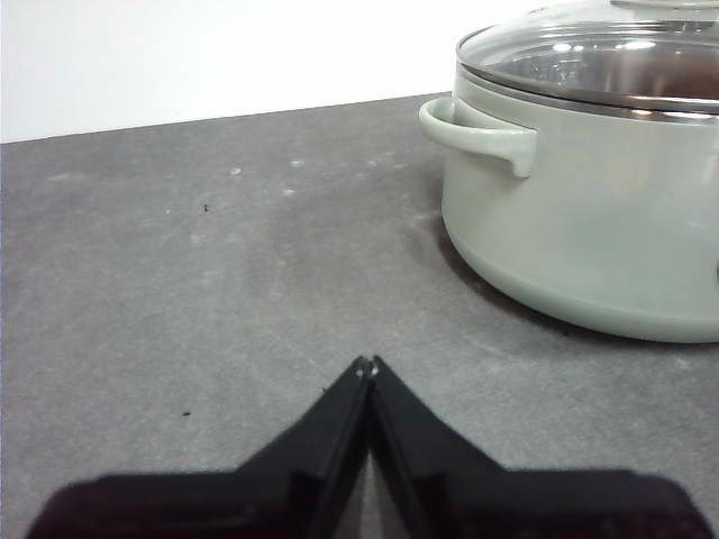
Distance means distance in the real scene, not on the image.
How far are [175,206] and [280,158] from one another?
0.445 ft

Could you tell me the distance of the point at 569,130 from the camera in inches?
9.30

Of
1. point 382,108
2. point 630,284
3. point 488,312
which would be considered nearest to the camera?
point 630,284

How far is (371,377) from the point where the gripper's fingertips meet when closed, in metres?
0.017

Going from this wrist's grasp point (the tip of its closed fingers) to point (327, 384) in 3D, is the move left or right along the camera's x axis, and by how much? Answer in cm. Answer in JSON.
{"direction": "left", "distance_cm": 2.2}

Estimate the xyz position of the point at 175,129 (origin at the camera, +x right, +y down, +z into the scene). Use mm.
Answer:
(-249, -183, 666)

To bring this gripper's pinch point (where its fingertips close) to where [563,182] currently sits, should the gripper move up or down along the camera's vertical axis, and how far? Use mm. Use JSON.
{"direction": "up", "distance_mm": 70}

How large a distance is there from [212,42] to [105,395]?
1.740ft

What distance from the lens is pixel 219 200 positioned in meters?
0.481

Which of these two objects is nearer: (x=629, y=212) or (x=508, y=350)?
(x=629, y=212)

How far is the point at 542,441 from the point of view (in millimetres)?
243

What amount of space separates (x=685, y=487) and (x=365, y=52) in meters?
0.651

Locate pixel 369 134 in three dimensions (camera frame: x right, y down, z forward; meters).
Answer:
(0.002, -0.165, 0.616)

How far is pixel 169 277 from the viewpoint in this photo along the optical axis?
14.74 inches

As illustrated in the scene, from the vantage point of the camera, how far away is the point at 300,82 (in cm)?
71.5

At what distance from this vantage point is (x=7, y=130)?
2.147 ft

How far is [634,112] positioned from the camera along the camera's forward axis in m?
0.219

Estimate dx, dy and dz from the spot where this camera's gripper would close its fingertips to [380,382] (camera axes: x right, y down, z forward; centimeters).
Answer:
(0.3, -0.2, -1.9)

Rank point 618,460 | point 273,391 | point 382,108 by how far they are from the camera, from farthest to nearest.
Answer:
point 382,108 → point 273,391 → point 618,460

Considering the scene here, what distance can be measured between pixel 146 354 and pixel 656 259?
28.1 centimetres

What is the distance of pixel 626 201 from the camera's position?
0.772 feet

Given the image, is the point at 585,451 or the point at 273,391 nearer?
the point at 585,451

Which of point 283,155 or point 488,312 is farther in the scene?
point 283,155

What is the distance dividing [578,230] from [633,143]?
4.9 centimetres

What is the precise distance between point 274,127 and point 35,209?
28.8 cm

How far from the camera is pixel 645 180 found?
0.227 meters

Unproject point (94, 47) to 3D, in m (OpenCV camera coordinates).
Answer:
(-0.337, -0.276, 0.633)
